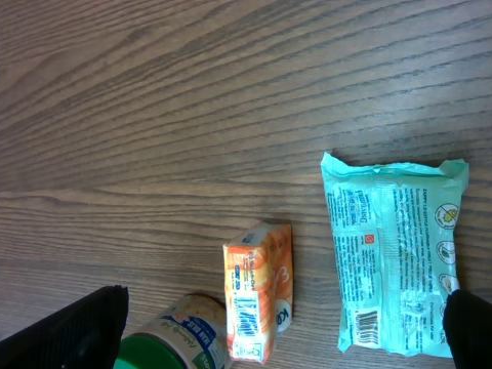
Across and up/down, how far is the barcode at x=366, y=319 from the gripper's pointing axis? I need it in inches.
right 1.8 in, down 3.3 in
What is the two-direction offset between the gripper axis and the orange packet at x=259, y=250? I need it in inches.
left 0.6 in, down 1.6 in
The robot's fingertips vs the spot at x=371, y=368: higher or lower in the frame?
higher
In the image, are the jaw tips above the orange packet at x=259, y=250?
no
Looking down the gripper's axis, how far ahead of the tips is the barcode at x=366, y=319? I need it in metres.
around 0.074 m
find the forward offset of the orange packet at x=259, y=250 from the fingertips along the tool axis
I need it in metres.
around 0.082 m
